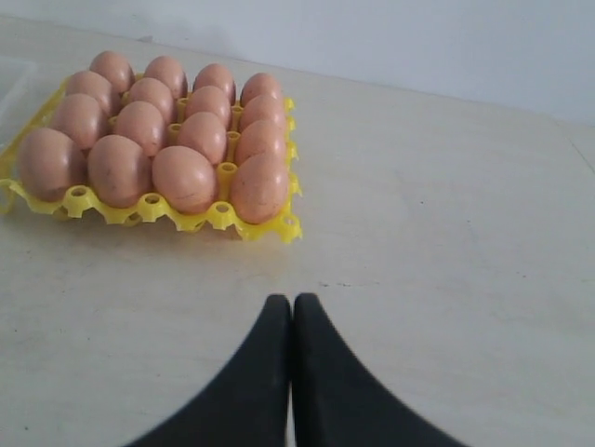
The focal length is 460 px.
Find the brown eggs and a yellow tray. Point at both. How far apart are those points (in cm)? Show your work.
Brown eggs: at (203, 137), depth ~ 36.4 cm
Yellow tray: at (150, 208), depth ~ 32.1 cm
Offset in the image plane ~ 6.2 cm
Depth offset = 36.4 - 32.1 = 4.3 cm
Total distance = sqrt(offset in the image plane**2 + depth offset**2) = sqrt(6.2**2 + 4.3**2) = 7.5 cm
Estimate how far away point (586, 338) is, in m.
0.352
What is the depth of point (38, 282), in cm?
31.4
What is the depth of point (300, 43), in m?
0.633
